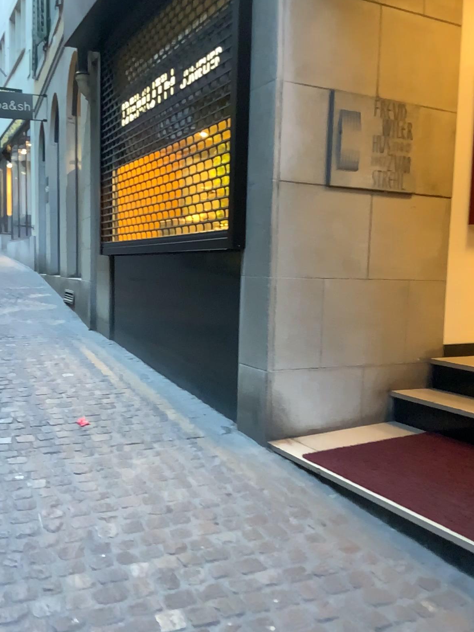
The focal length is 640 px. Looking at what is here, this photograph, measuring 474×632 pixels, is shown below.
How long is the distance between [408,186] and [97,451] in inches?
91.0

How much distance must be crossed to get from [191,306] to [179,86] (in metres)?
1.48

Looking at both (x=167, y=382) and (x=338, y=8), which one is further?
(x=167, y=382)

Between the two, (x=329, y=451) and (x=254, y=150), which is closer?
(x=329, y=451)

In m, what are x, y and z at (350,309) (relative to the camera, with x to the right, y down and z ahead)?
(0.65, -0.04, 3.66)

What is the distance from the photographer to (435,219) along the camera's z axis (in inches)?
153

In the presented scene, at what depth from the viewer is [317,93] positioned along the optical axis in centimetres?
342

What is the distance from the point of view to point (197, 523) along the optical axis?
252cm

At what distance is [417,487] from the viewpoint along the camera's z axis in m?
2.69

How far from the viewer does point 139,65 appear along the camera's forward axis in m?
4.94

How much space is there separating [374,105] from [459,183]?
84cm

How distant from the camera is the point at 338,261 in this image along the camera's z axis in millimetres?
3587

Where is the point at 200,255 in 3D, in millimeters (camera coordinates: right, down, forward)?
(-237, -390, 4120)

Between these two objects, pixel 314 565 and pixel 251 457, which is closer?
pixel 314 565

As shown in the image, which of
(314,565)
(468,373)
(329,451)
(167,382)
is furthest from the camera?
(167,382)

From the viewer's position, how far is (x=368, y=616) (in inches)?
77.5

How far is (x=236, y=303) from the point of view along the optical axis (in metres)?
3.66

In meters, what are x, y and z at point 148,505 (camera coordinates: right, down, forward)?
(-0.37, 0.79, 2.67)

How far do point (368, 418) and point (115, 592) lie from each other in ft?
6.85

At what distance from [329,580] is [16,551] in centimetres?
111

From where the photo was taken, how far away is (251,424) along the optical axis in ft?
11.7

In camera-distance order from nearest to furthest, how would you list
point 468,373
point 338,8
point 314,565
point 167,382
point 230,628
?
point 230,628
point 314,565
point 338,8
point 468,373
point 167,382

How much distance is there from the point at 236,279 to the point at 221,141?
2.68 feet
